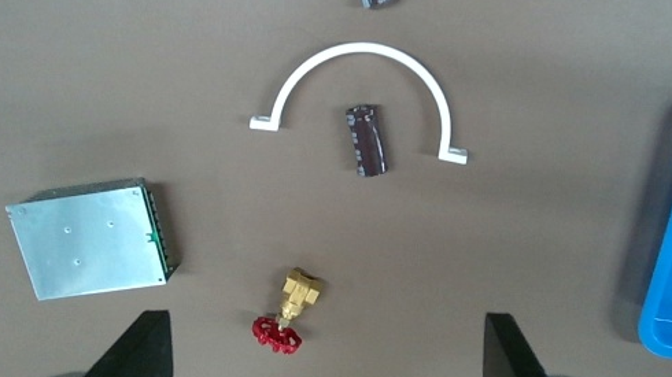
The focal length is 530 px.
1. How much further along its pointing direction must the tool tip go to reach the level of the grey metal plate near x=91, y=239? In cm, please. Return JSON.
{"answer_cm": 32.1}
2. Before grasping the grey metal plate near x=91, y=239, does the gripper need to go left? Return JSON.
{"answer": true}
